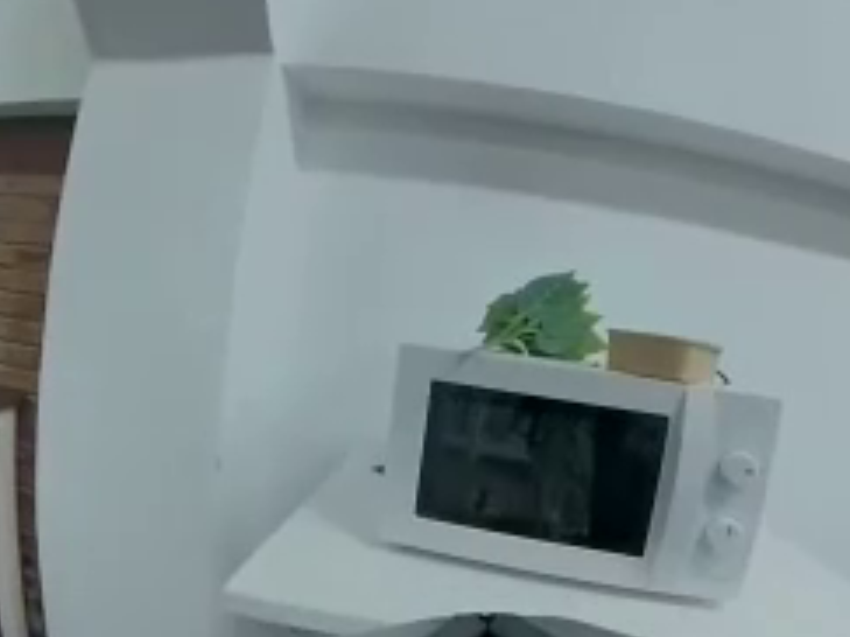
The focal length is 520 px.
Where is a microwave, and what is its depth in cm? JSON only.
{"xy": [543, 467], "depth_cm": 57.8}
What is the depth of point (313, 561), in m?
0.56
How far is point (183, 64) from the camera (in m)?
0.82
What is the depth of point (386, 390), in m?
1.05
